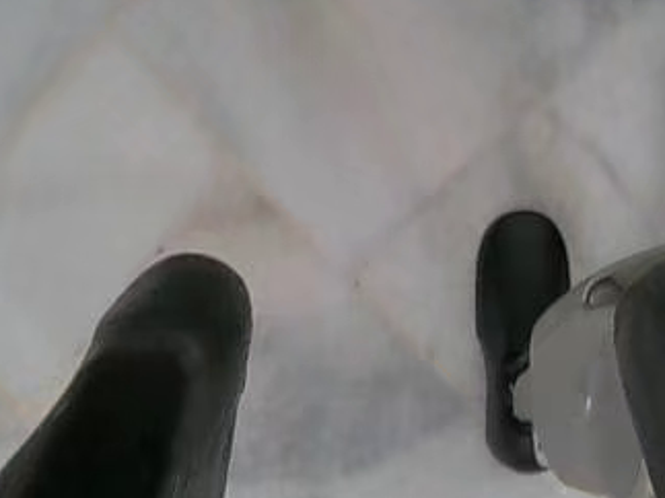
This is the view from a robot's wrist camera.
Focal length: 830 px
Input: From the camera, how far is the surface at (213, 241) in inches? Digits only.
Output: 24.1
Input: how far away is the surface at (272, 143) from the surface at (213, 241)
In inches, please. Digits only.
Output: 3.3
Input: Please report the distance between the lens and the surface at (462, 311). In inches, please. Digits only.
Output: 23.6
Input: does the surface at (575, 77) exceed 18 inches in distance from the camera
(yes/no)
Output: Yes.
Input: Depth estimate for the surface at (272, 143), please. In inches, please. Digits only.
Output: 24.1
Input: How far into the scene is the surface at (313, 412), counting from the camera in inches? Digits only.
Output: 23.7
